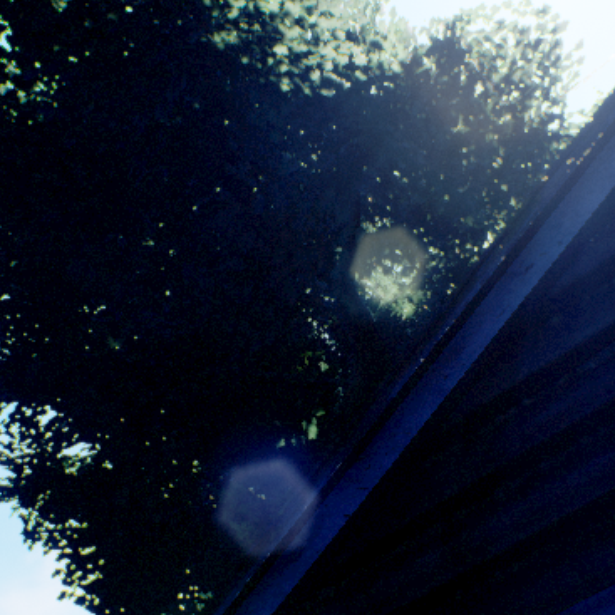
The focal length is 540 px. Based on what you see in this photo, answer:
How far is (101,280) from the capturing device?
17101mm

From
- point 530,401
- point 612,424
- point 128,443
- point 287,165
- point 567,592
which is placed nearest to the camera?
point 567,592

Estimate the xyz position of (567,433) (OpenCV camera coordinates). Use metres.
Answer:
(1.11, 0.54, 2.19)

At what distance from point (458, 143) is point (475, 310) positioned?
13.7 metres

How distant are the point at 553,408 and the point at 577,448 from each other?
20 centimetres

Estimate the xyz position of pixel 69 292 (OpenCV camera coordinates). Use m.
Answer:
(-7.53, -0.37, 17.70)

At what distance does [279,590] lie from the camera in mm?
2014

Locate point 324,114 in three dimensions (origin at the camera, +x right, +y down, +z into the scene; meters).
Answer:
(0.52, -5.29, 15.76)

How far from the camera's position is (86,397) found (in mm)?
17601

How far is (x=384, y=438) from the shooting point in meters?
2.05

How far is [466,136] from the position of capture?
14252 mm

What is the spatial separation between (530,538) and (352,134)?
48.3ft

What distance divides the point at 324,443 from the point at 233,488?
3460 millimetres

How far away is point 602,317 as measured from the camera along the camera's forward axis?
231 cm

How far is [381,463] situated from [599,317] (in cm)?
119

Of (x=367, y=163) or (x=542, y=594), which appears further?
(x=367, y=163)

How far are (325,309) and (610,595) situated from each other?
76.5 ft

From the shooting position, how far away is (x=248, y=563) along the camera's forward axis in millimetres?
2029

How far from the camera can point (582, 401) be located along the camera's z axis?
87.1 inches

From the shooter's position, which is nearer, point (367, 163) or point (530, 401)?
point (530, 401)

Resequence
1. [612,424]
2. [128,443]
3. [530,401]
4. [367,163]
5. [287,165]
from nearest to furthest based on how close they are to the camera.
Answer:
[612,424] → [530,401] → [287,165] → [367,163] → [128,443]

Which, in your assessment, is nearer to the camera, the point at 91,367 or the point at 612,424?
the point at 612,424

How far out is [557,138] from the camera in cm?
1555
